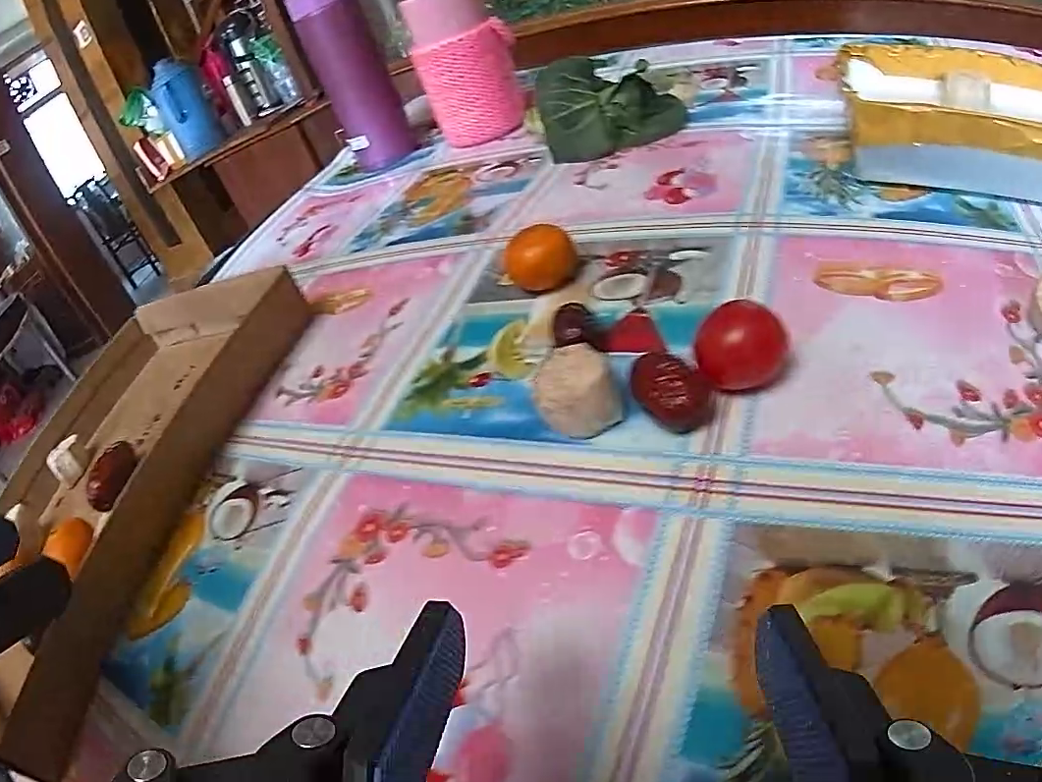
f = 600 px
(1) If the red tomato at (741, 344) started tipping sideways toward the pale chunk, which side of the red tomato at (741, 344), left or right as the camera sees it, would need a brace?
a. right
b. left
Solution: b.
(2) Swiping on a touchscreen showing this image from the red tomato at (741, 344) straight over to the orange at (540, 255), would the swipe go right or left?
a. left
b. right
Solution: a.
